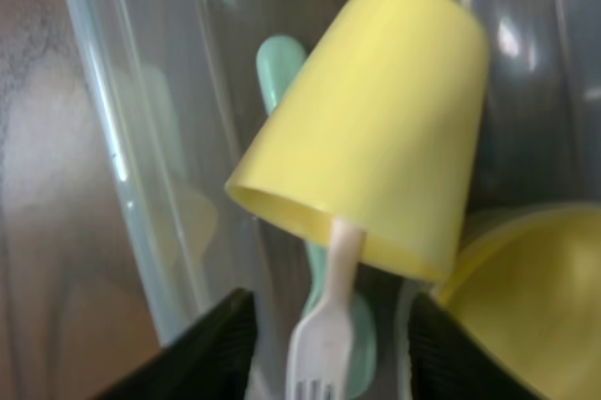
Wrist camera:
Relative to where the hand is now, is the tipped yellow cup at pixel (366, 129) left or right?
1: right
2: left
Answer: 1
How far ahead along the tool axis is the tipped yellow cup at pixel (366, 129) from the TCP?
1: 2.9 cm
2: 4.3 cm
Answer: 1
Vertically, in the tool's frame, how far is it from the tool tip's line to the tipped yellow cup at pixel (366, 129)?
1: 3.9 cm down
2: 3.9 cm up
Answer: 2
